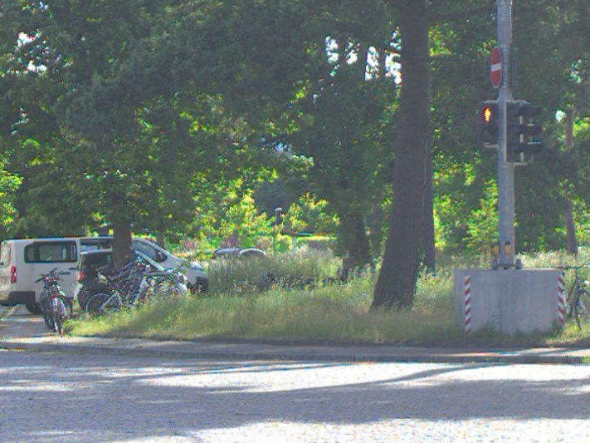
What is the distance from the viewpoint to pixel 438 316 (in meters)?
47.4

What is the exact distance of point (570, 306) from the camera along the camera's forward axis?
4069 centimetres

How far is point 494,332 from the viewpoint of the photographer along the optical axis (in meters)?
40.6

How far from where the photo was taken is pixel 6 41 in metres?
59.0

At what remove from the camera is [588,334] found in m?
40.5

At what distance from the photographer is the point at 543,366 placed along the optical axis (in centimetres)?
3401

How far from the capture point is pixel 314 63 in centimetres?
4453

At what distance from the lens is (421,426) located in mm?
24027
